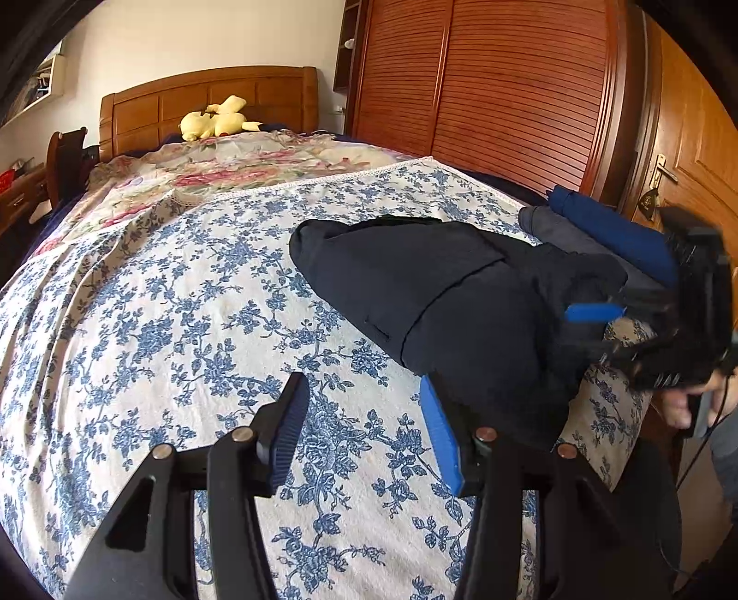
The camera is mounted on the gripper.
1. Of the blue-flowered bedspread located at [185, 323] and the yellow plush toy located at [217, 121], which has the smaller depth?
The blue-flowered bedspread
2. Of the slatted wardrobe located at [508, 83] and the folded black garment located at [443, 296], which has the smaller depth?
The folded black garment
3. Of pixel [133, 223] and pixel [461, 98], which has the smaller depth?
Pixel [133, 223]
